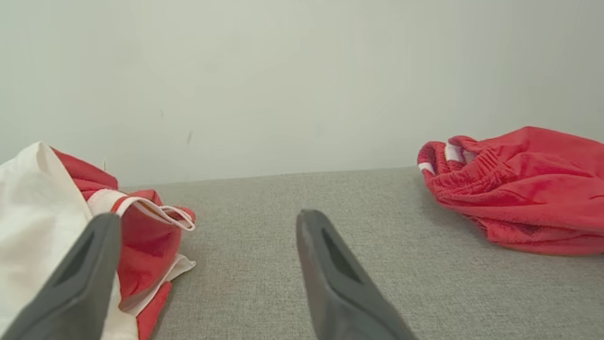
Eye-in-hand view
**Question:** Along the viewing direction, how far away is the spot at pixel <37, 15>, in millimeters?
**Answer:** 536

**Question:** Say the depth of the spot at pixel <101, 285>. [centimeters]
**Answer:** 8.4

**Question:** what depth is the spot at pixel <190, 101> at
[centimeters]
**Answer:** 59.1

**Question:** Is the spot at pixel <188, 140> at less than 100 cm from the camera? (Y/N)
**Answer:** Y.

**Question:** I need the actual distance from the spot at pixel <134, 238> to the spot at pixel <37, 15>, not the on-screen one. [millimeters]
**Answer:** 448

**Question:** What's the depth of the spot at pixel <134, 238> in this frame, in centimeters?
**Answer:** 24.8

